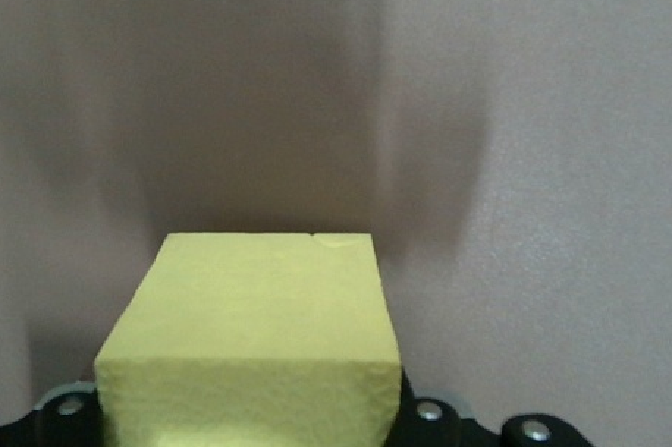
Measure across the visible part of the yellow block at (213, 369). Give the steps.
Physical size ≈ 5.7 cm
Edge pixels: (96, 369), (399, 369)
Apparent size = 399 - 96 = 303 px
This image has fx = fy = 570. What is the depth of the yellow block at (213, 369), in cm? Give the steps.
Distance = focal length × physical size / apparent size = 570 × 5.7 / 303 = 10.7 cm
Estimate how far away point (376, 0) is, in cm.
15.0
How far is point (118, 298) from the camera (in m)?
0.186
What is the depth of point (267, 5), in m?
0.155
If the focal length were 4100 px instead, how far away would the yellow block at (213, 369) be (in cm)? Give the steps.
Distance = focal length × physical size / apparent size = 4100 × 5.7 / 303 = 77.1 cm
